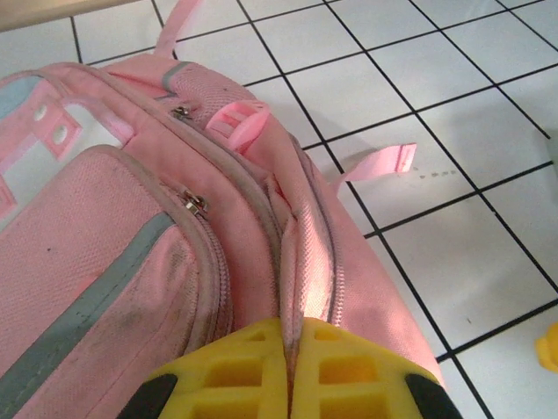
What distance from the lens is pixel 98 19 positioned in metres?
0.419

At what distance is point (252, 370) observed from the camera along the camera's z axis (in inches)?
2.83

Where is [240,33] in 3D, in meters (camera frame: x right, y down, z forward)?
(-0.045, -0.205, 0.404)

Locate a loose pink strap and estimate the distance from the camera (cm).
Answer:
(380,162), 30.4 cm

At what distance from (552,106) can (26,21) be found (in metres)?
0.600

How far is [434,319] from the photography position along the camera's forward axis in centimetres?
24.8

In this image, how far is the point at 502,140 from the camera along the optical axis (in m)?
0.327

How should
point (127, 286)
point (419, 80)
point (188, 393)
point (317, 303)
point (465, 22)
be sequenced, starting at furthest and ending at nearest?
1. point (465, 22)
2. point (419, 80)
3. point (127, 286)
4. point (317, 303)
5. point (188, 393)

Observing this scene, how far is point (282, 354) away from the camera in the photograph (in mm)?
71

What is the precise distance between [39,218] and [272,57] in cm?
30.0

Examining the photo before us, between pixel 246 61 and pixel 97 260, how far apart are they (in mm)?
299

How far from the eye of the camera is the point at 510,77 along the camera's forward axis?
36.8 cm

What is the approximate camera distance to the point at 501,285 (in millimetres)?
260

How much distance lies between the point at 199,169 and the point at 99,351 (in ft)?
0.286

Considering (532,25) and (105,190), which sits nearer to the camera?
(105,190)

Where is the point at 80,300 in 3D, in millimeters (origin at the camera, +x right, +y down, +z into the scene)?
(-83, 38, 143)

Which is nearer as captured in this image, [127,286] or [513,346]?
[127,286]

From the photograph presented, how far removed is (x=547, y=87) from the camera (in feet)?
1.183
